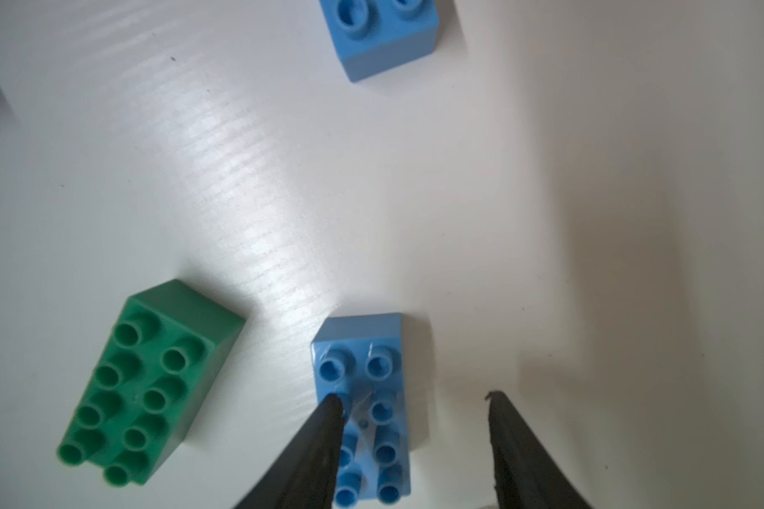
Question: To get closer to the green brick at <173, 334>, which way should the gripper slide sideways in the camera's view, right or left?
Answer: left

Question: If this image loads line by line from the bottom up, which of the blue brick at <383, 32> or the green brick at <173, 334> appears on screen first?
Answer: the green brick

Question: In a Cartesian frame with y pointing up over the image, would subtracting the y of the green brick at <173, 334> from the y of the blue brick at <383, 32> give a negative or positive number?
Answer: positive

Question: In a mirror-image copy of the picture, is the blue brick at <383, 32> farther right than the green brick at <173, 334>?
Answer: no

